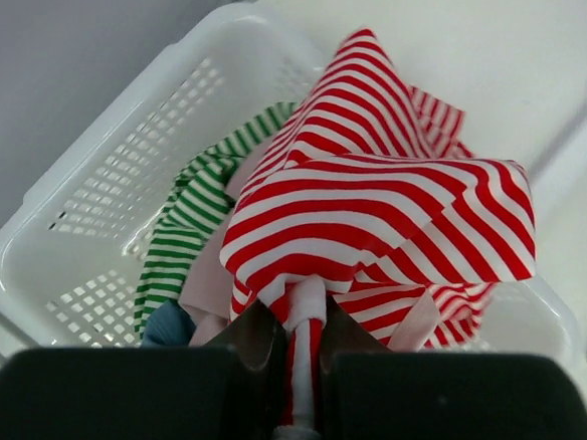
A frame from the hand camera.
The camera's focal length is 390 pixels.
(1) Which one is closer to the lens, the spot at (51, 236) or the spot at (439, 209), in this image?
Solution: spot at (439, 209)
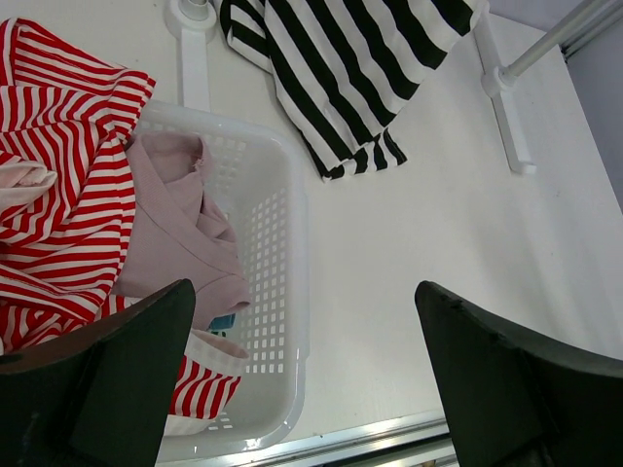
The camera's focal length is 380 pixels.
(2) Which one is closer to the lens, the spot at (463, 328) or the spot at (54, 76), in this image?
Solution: spot at (463, 328)
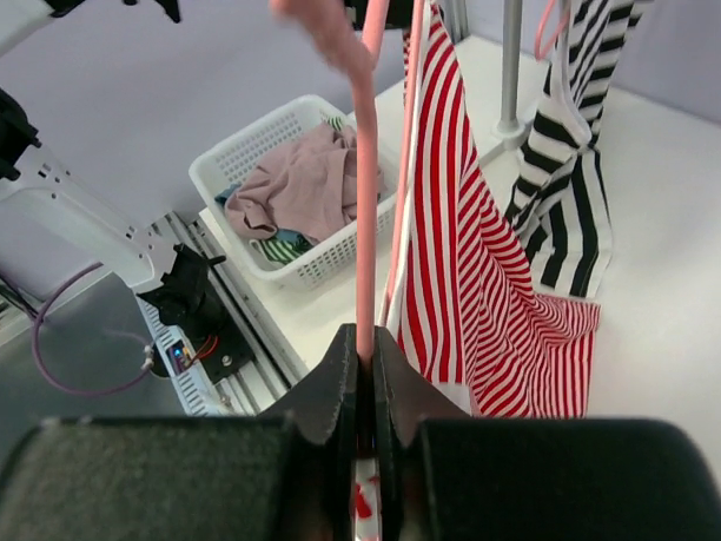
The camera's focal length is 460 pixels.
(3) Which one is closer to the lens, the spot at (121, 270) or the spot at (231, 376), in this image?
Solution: spot at (121, 270)
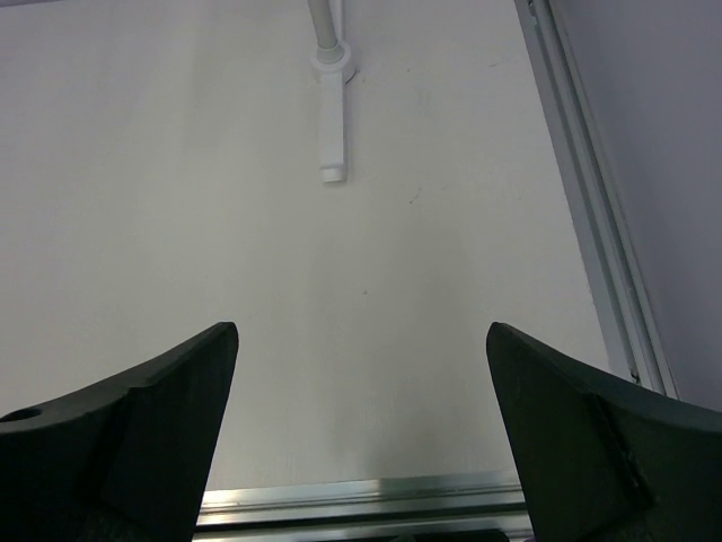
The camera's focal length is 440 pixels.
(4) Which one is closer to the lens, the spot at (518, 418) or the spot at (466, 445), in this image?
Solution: spot at (518, 418)
